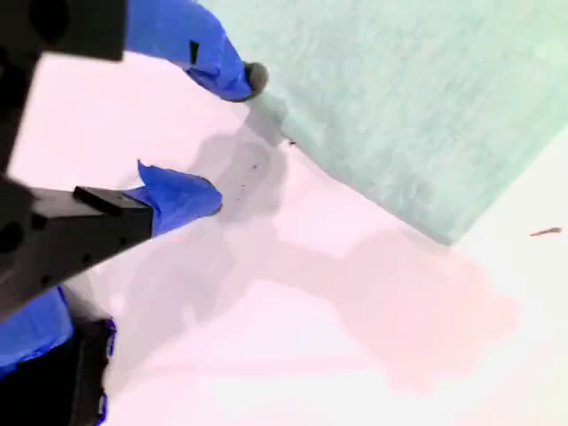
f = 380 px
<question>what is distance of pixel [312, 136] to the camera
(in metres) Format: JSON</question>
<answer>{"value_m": 0.146}</answer>
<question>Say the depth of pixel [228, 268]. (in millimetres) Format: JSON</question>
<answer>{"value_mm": 163}</answer>
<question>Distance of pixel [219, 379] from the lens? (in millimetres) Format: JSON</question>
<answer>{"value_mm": 166}</answer>
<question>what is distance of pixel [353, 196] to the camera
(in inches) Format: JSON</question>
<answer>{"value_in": 5.4}</answer>
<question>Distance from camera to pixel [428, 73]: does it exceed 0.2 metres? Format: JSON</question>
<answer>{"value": false}</answer>
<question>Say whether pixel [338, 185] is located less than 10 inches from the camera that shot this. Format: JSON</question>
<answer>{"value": true}</answer>
